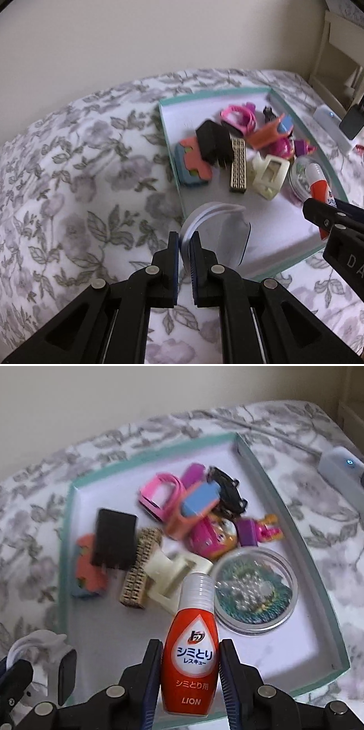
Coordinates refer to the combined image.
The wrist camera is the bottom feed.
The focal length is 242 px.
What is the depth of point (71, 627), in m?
0.21
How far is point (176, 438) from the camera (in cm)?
31.3
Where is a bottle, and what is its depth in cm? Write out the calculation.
Location: (191, 652)
Edges: (163, 643), (219, 645)
Apparent span = √((219 - 163)² + (645 - 643)²) = 56 px
True span ≈ 2.6 cm
Depth = focal length · true span / apparent span = 242 · 2.6 / 56 = 11.2 cm
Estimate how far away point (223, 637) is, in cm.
19.2
